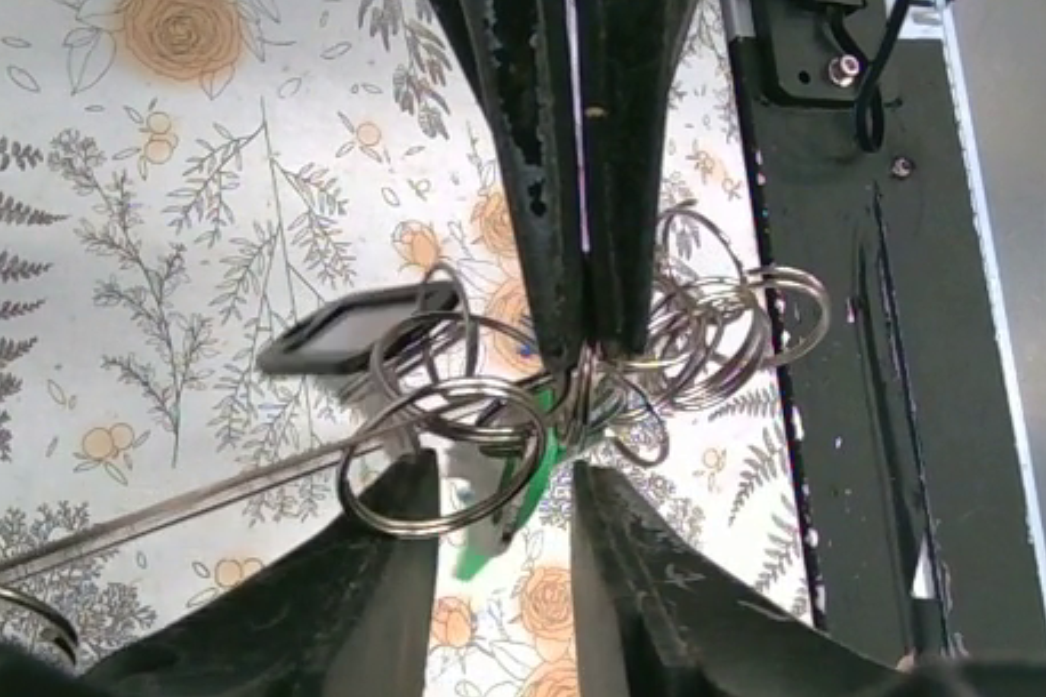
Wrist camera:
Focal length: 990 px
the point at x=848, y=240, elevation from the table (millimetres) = 0
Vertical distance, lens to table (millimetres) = 352
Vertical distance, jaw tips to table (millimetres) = 210
